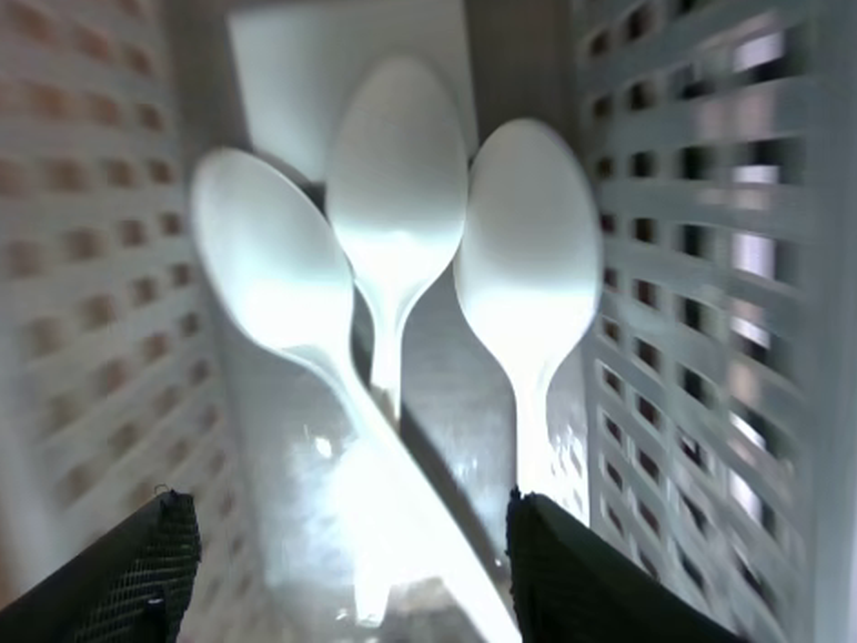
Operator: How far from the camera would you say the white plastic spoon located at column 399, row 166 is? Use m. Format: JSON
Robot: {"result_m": 0.15}
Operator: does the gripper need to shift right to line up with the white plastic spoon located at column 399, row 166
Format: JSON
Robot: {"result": true}
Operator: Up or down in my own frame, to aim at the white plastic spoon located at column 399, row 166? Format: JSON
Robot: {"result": "up"}
